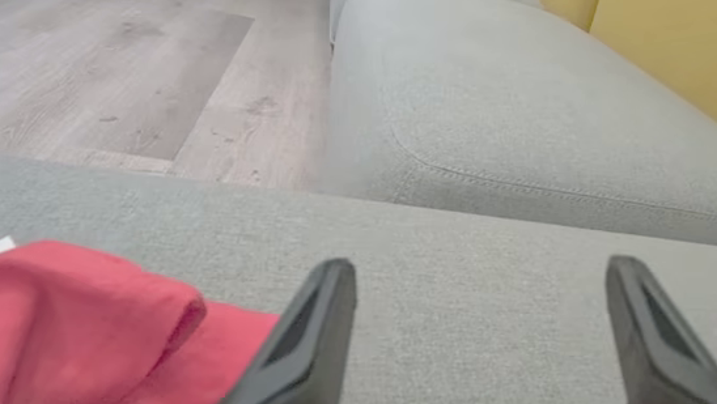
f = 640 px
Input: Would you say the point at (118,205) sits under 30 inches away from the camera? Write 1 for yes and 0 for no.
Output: 1
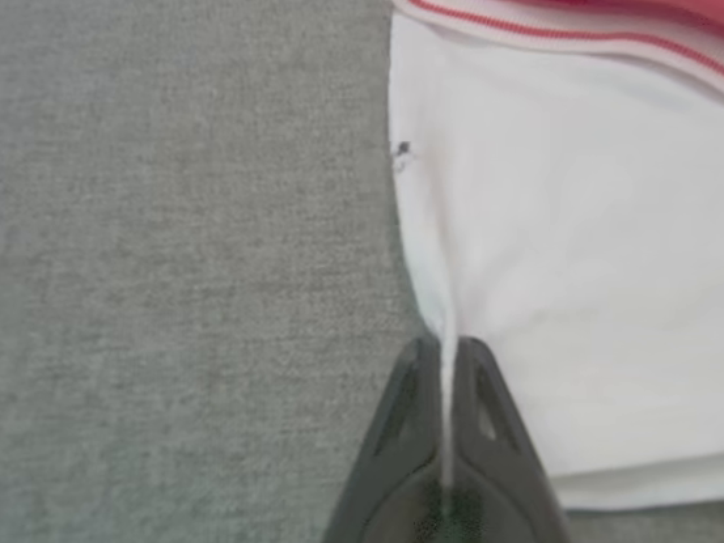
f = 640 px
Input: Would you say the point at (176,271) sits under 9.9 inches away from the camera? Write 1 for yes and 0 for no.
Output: 1
